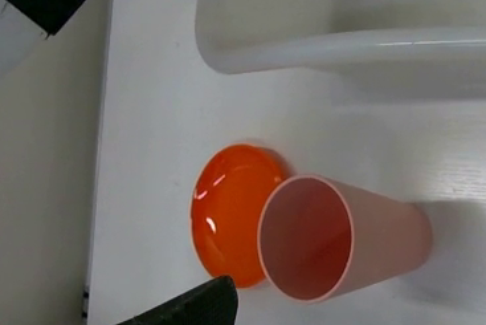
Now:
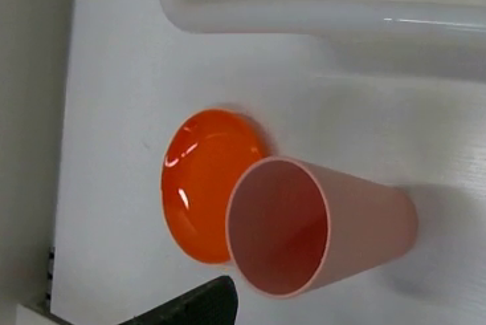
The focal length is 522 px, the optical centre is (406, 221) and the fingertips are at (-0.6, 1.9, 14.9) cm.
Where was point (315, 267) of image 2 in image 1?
[341, 273]
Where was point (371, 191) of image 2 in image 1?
[388, 206]
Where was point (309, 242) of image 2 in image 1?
[334, 251]
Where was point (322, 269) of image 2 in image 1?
[347, 275]
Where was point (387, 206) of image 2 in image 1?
[403, 220]
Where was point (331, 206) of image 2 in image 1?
[354, 217]
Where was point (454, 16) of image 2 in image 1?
[462, 37]
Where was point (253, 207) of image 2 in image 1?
[283, 222]
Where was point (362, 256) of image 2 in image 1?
[382, 265]
